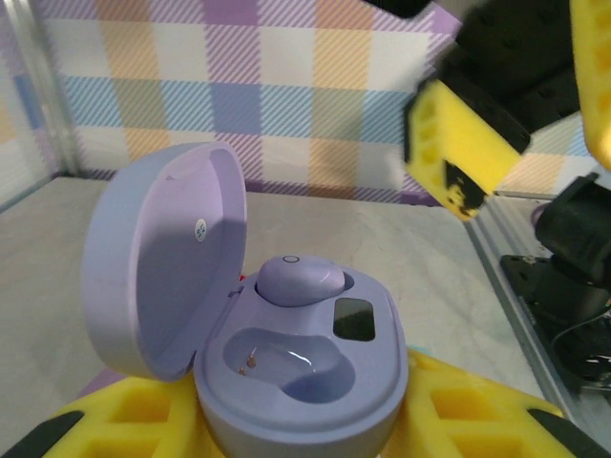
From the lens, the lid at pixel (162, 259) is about 0.071 meters away.
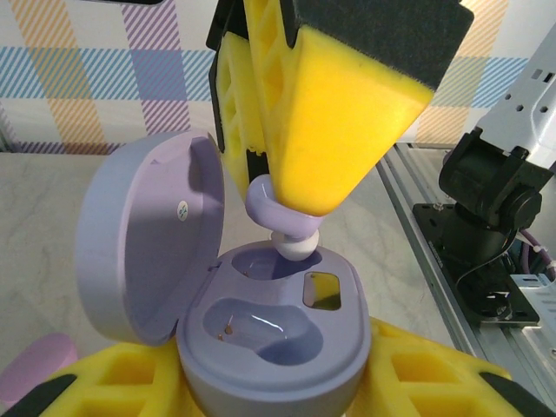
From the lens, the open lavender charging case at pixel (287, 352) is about 0.067 meters away.
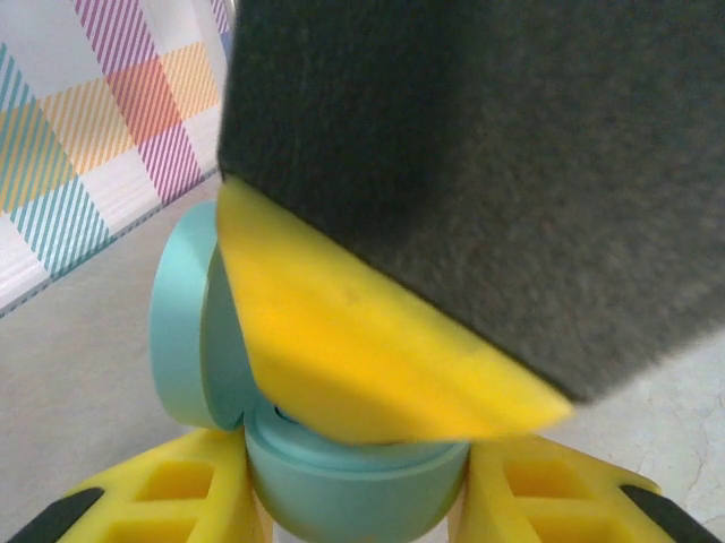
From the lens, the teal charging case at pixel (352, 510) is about 0.061 meters away.
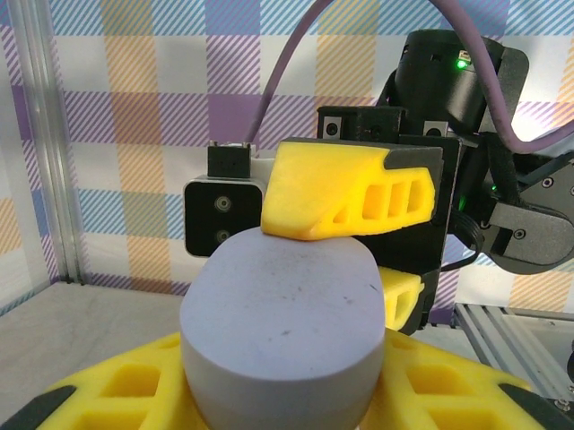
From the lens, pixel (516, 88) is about 0.200 meters away.
